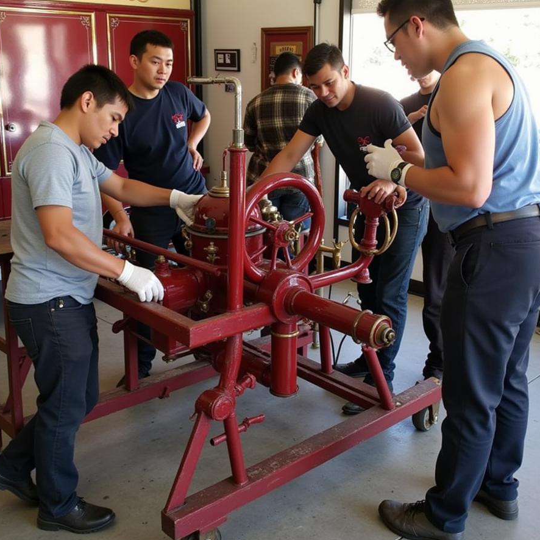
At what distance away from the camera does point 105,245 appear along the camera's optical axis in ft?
15.0

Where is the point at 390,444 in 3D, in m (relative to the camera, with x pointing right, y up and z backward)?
(0.52, -0.76, -3.00)

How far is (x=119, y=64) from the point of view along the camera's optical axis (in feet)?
18.2

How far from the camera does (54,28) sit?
507 cm

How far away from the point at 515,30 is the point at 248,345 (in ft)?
9.06

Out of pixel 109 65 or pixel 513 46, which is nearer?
pixel 513 46

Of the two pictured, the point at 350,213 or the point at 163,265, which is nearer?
the point at 163,265

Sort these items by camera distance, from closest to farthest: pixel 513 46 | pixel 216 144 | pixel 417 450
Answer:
pixel 417 450 < pixel 513 46 < pixel 216 144

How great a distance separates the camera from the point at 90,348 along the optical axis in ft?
7.54

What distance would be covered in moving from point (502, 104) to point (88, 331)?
1478 millimetres

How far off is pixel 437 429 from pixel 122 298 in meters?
1.65

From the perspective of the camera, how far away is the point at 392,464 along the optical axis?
285cm

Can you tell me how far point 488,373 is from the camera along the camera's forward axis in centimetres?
213

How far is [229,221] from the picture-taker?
2038mm

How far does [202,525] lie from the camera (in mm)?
2171

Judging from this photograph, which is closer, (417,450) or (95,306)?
(417,450)

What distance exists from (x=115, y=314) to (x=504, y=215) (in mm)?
3133

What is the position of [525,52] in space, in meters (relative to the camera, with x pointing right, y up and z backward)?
(1.62, 1.38, -4.33)

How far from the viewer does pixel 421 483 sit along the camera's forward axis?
8.93ft

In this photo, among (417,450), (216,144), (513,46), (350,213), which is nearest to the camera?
(417,450)

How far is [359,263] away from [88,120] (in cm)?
114

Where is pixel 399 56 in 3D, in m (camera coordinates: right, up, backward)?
(0.41, 0.68, -2.18)

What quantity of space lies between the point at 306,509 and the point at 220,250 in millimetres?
1011
